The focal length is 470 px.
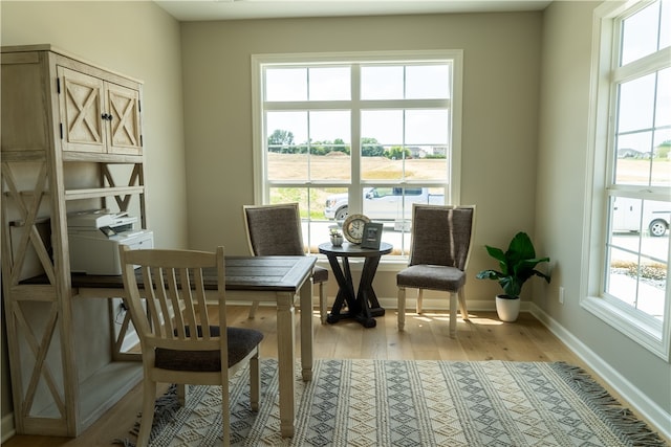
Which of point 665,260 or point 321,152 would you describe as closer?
point 665,260

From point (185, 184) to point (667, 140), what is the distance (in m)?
3.83

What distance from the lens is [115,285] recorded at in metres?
2.40

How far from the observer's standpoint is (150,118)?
3.88 metres

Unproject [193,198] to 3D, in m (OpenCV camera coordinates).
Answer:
(-1.39, -0.25, 4.63)

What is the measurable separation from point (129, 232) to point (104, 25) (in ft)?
5.08

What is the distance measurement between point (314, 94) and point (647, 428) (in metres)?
3.57

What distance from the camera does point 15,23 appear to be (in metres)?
2.42

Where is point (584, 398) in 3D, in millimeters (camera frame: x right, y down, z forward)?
(1431, 1006, 2725)

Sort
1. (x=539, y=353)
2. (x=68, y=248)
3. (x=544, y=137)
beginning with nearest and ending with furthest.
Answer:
(x=68, y=248), (x=539, y=353), (x=544, y=137)

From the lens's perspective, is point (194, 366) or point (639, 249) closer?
point (194, 366)

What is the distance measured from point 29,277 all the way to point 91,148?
2.46 feet

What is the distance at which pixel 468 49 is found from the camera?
4.26 metres

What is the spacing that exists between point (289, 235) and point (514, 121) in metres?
2.28

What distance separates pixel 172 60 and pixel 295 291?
3.03m

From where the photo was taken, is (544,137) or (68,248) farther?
(544,137)

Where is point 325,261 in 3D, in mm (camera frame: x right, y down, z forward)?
(-97, 368, 4621)

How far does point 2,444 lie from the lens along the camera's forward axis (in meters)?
2.30

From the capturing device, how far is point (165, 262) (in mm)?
1962

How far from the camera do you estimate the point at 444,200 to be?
4492 mm

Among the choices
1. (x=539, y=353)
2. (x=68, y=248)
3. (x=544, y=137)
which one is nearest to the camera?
(x=68, y=248)

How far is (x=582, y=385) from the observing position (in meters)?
2.87

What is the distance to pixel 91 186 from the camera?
10.1 ft
